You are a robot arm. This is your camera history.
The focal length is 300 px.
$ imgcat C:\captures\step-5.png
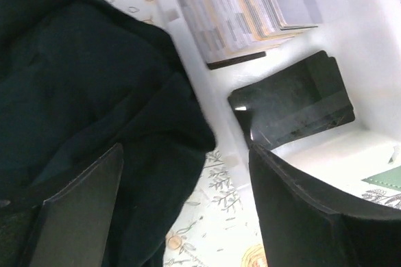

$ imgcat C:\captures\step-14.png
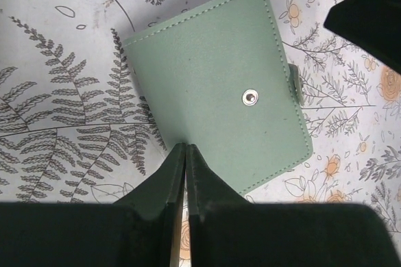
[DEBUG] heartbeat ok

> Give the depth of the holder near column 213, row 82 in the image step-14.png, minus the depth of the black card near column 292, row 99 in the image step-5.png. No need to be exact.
-87 millimeters
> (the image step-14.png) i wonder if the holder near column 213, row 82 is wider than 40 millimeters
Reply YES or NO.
YES
